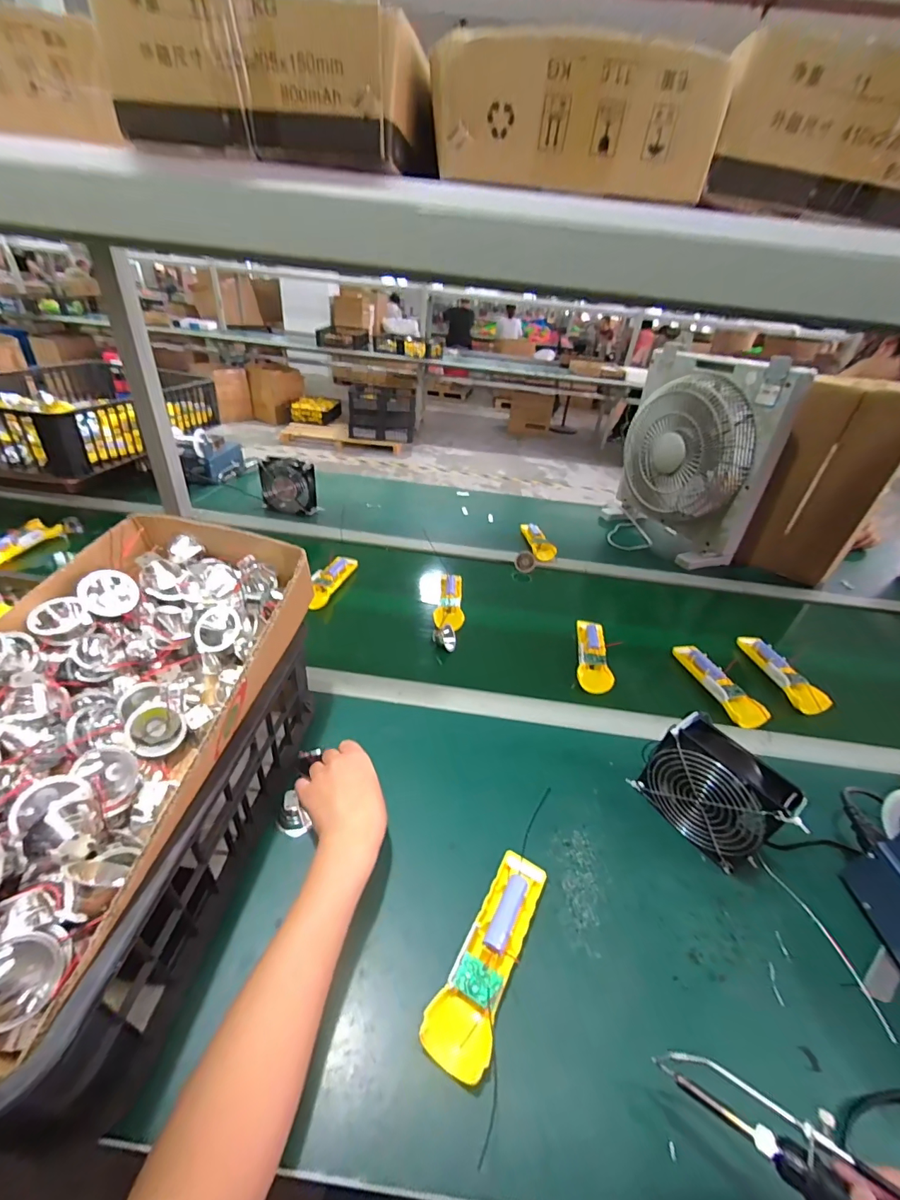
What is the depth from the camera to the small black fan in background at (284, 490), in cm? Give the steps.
Edges: (287, 456), (287, 516)
True span across the view ≈ 14.2 cm
Span in pixels = 516 - 456 = 60 px
Focal length ≈ 440 px
Depth = focal length * true span / span in pixels = 440 * 14.2 / 60 = 104.1 cm
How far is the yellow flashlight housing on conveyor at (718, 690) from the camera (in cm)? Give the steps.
Edges: (673, 647), (763, 727)
True span across the view ≈ 19.0 cm
Span in pixels = sqrt((763 - 673)^2 + (727 - 647)^2) = 120 px
Depth = focal length * true span / span in pixels = 440 * 19.0 / 120 = 69.7 cm
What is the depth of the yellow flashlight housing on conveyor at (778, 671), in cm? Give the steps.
Edges: (737, 638), (823, 713)
True span across the view ≈ 19.0 cm
Span in pixels = sqrt((823 - 737)^2 + (713 - 638)^2) = 114 px
Depth = focal length * true span / span in pixels = 440 * 19.0 / 114 = 73.3 cm
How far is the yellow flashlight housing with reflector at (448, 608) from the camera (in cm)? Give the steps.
Edges: (459, 575), (441, 648)
True span across the view ≈ 13.6 cm
Span in pixels = sqrt((459 - 441)^2 + (648 - 575)^2) = 75 px
Depth = focal length * true span / span in pixels = 440 * 13.6 / 75 = 79.8 cm
